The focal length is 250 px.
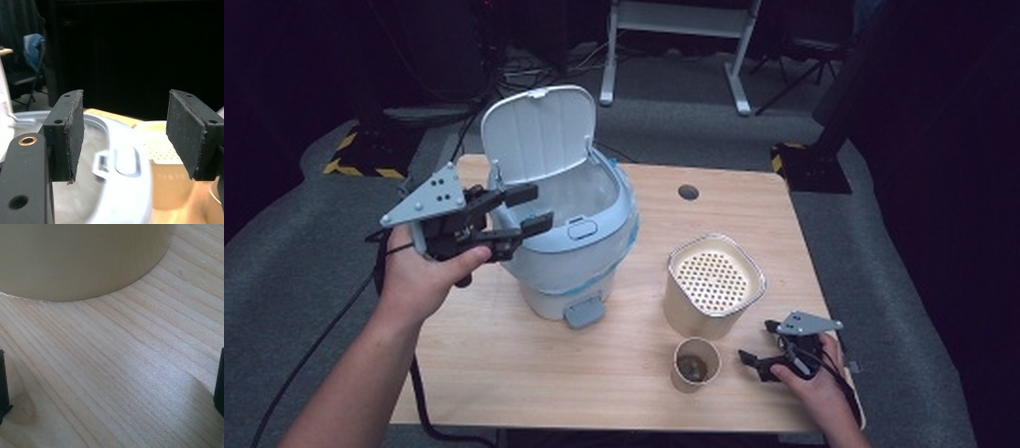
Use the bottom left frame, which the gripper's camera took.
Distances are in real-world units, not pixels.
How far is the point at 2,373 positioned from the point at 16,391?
0.067ft

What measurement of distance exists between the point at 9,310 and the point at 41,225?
0.158ft

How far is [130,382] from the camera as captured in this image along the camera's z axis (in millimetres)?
104

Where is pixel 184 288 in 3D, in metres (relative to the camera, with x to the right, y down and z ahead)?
(0.037, -0.024, 0.132)

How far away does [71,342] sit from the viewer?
112mm

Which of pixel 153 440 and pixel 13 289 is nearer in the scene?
pixel 153 440

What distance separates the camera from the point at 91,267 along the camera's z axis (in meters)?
0.107

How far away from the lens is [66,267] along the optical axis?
0.104 m

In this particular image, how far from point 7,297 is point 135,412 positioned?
0.267 feet

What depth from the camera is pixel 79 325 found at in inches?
4.59

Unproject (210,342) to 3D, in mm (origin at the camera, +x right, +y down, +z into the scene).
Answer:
(44, 3, 117)

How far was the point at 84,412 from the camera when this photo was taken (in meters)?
0.096

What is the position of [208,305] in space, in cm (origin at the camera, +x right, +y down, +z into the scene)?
(4.6, -1.5, 12.8)

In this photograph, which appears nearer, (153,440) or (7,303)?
(153,440)

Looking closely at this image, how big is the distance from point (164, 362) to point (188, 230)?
9.0 cm

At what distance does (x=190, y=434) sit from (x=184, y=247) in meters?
0.102

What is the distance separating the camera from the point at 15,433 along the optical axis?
0.090 metres

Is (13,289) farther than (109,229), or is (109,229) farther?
(13,289)

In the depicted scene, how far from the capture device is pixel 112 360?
0.109 metres

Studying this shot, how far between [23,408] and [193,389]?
2.69 inches

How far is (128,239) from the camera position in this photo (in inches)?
4.10
